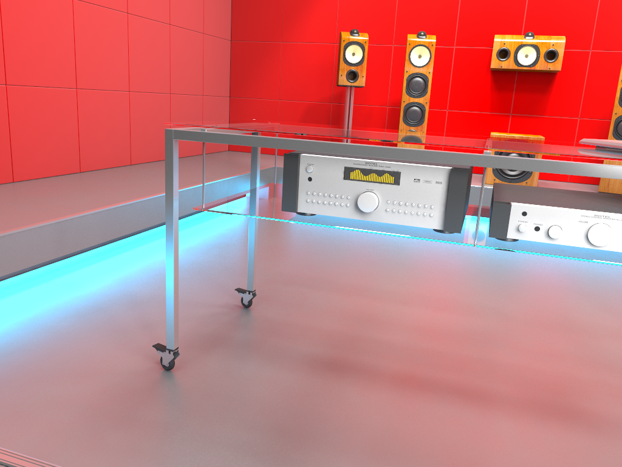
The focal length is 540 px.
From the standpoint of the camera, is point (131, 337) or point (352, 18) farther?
point (352, 18)

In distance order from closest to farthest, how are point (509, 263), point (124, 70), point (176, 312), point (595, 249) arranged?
1. point (595, 249)
2. point (176, 312)
3. point (509, 263)
4. point (124, 70)

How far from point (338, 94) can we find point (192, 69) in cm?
126

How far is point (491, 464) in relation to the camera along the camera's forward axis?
47.4 inches

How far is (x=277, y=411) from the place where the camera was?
1.36 meters

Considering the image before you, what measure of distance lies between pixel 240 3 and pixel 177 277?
4.03m

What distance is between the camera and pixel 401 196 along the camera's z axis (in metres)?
1.24

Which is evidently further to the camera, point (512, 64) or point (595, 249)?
point (512, 64)

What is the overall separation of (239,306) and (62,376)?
701mm

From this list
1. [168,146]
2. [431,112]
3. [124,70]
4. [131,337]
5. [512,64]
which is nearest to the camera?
[168,146]

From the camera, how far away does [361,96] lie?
466 cm

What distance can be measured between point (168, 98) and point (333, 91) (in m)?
1.44

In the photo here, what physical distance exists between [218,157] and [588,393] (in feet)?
11.7

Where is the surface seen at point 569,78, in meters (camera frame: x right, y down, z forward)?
(1.98, -1.19, 4.14)

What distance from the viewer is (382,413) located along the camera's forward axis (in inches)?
54.2

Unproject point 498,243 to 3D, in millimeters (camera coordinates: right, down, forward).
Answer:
(419, 22, 1201)

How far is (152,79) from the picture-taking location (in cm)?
389

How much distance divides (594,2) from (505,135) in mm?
1266

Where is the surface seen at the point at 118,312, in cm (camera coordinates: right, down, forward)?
(-68, 28, 190)

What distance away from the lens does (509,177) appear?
384 cm

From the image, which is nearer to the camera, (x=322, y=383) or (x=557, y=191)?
(x=557, y=191)

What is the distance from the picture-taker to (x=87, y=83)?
3283mm

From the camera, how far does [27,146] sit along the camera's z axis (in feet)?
9.57
